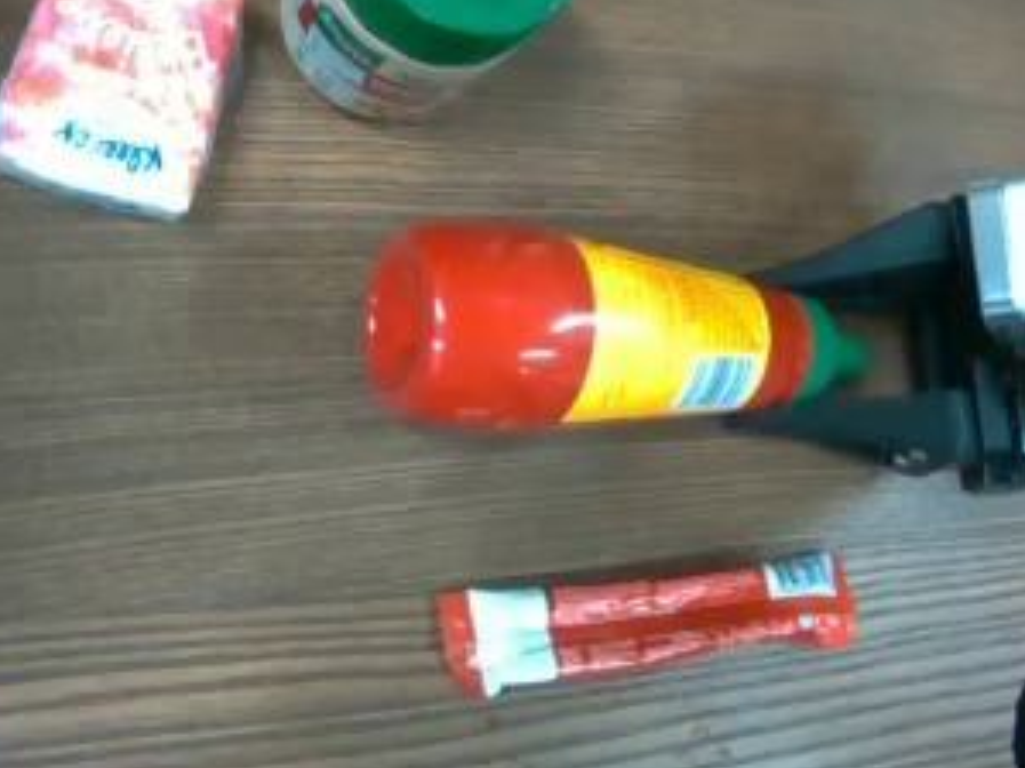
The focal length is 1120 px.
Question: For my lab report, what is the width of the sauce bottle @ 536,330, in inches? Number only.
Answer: 2.0

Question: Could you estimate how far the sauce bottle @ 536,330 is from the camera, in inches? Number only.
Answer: 12.0

